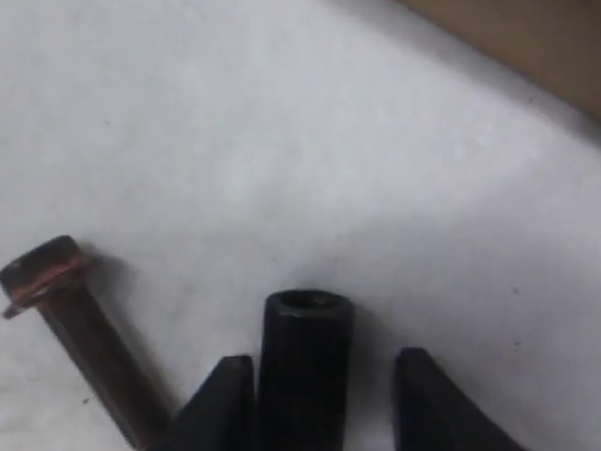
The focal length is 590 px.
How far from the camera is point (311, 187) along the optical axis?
132mm

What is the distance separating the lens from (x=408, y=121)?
12.9 cm

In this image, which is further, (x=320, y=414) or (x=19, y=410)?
(x=19, y=410)

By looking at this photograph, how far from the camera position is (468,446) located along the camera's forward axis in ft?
0.266

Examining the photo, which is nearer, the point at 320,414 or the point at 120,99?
the point at 320,414

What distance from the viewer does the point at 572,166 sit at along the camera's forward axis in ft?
0.413

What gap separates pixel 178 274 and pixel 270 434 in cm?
4.4

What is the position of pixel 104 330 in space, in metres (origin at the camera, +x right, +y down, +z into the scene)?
(-0.042, 0.023, 0.130)

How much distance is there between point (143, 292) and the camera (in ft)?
0.455

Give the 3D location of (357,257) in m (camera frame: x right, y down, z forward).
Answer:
(0.013, 0.007, 0.133)

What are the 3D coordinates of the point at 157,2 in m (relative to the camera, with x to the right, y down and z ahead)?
(-0.032, -0.050, 0.132)

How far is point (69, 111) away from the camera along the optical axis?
13.6cm

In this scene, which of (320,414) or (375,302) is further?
(375,302)

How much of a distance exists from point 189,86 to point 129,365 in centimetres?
6.3

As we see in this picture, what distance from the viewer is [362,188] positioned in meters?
0.131

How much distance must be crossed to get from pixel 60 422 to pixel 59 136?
0.068 meters

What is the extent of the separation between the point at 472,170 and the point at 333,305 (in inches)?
1.68

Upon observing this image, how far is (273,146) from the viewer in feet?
0.434

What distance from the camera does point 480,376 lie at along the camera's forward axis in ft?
0.434

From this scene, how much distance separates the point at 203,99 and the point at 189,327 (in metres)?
0.053

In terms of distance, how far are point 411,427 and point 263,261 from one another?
0.058 m
